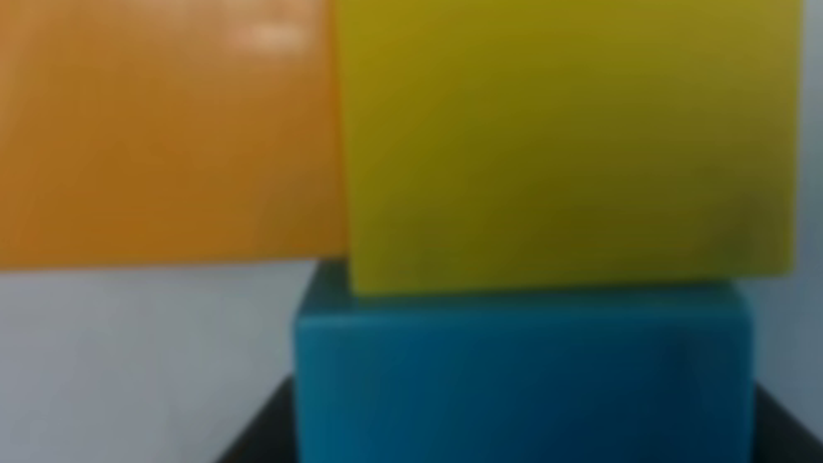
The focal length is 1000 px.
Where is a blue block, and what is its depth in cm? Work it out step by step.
Pixel: (528, 425)
Endpoints: (297, 413), (750, 413)
Apparent span = 750 - 297 = 453 px
True span ≈ 4.1 cm
Distance from the camera = focal length × true span / apparent span = 1000 × 4.1 / 453 = 9.1 cm
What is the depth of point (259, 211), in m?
0.09
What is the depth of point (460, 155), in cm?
8.6
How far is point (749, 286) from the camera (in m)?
0.13
